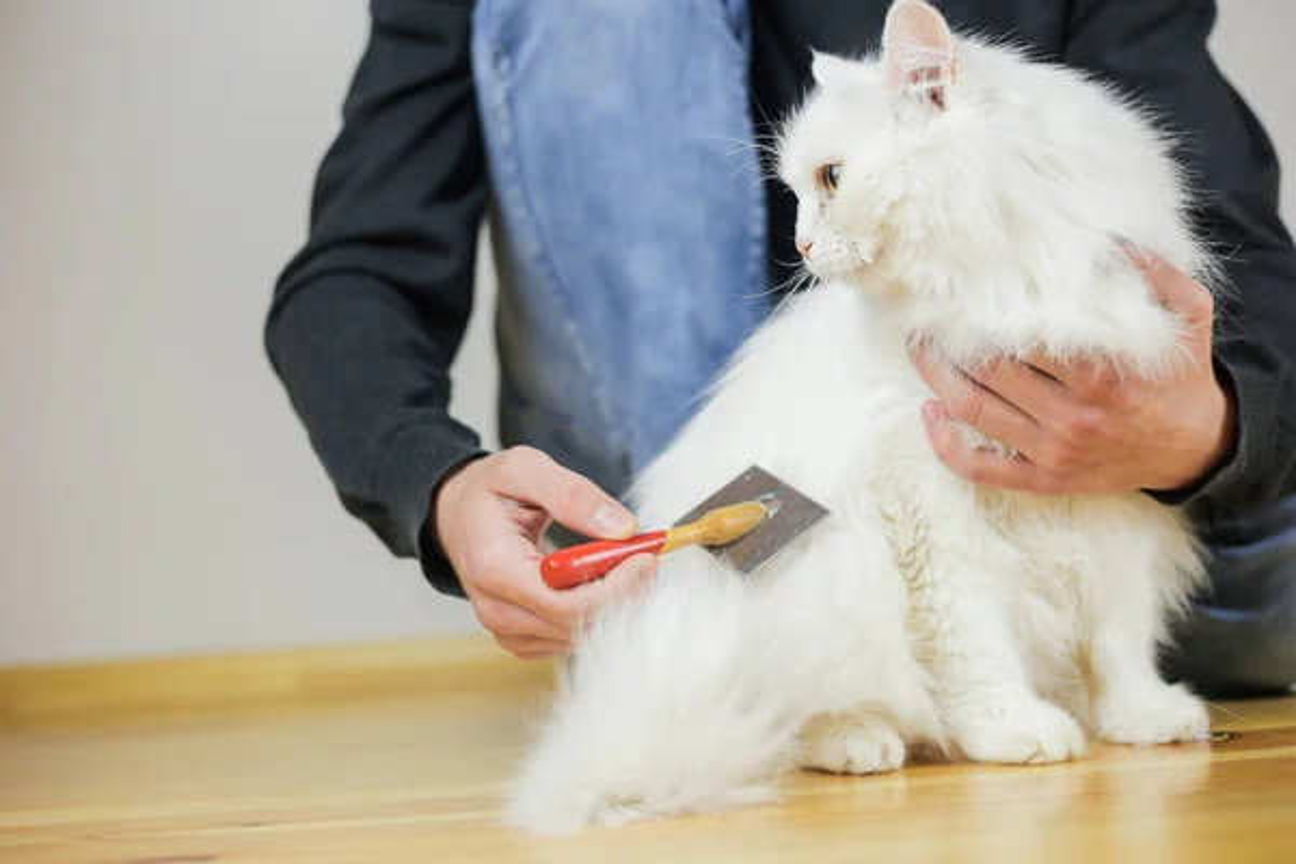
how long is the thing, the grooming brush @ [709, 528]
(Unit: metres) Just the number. 0.16
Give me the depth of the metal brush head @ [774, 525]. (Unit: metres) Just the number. 1.25
